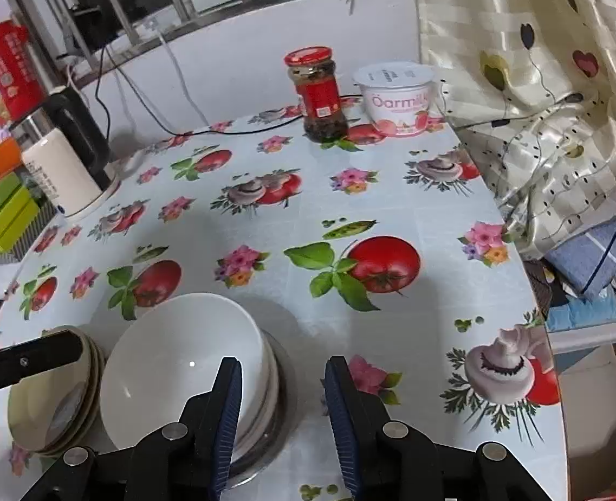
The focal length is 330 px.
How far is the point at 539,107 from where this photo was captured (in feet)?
1.338

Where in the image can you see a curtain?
(552, 101)

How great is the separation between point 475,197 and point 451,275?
111 mm

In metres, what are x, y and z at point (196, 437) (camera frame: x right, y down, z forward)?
(-0.028, 0.047, 0.071)

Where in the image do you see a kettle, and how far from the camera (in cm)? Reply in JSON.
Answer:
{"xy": [63, 172], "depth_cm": 46.5}

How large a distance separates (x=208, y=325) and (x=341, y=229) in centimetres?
18.6

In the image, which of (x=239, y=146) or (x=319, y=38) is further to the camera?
(x=319, y=38)

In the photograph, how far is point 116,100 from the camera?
0.683 metres

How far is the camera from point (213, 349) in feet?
0.637

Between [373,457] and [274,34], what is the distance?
0.717 metres

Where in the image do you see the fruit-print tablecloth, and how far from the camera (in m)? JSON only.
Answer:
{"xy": [280, 216], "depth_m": 0.376}

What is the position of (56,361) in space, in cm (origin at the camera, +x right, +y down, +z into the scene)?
(-14.3, 6.1, 14.3)

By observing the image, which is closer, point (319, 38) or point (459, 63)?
point (459, 63)

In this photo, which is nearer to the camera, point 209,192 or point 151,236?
point 151,236

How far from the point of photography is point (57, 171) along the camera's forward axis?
1.499ft

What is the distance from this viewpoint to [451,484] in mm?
61

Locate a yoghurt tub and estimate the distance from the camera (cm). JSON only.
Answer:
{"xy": [397, 95], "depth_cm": 39.3}

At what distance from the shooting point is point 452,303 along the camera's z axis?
25.3 centimetres

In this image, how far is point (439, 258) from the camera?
287mm

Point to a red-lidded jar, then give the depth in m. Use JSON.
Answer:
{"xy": [319, 90], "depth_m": 0.414}

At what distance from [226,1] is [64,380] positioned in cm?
72.2

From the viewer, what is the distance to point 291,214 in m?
0.374
